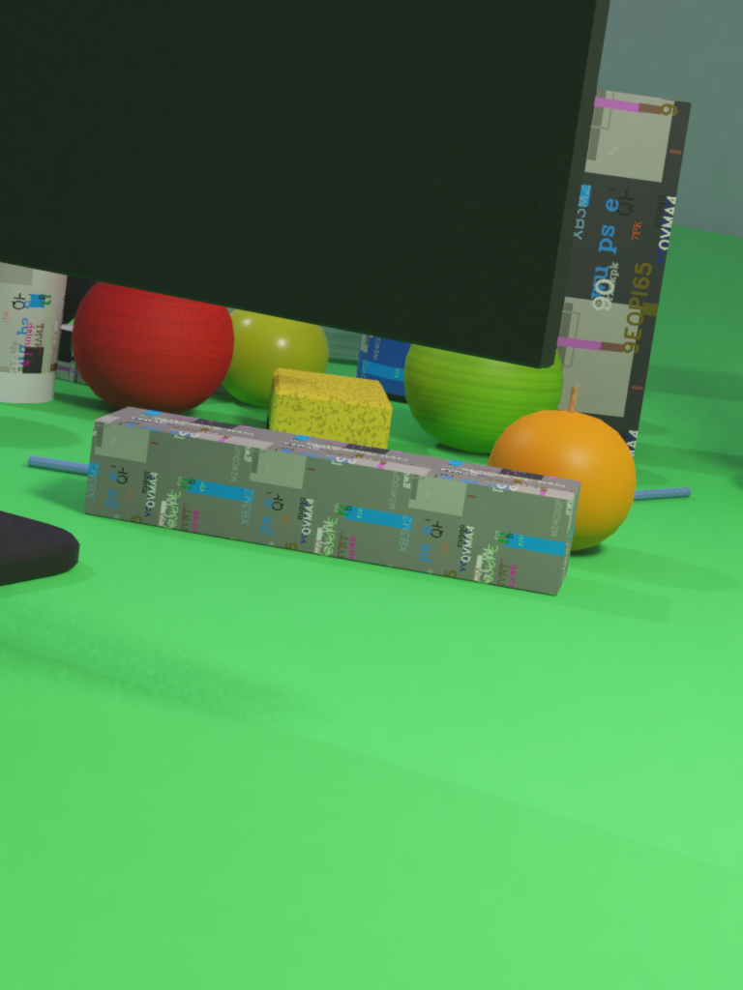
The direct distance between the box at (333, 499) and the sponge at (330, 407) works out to 22 centimeters.
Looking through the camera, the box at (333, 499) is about 75 centimeters away.
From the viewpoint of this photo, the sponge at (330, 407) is 96 centimeters away.
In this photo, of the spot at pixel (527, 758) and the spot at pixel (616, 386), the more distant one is the spot at pixel (616, 386).
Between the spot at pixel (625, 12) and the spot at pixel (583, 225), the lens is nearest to the spot at pixel (583, 225).
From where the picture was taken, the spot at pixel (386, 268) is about 53 centimeters away.
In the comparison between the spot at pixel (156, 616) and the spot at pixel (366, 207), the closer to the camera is the spot at pixel (366, 207).
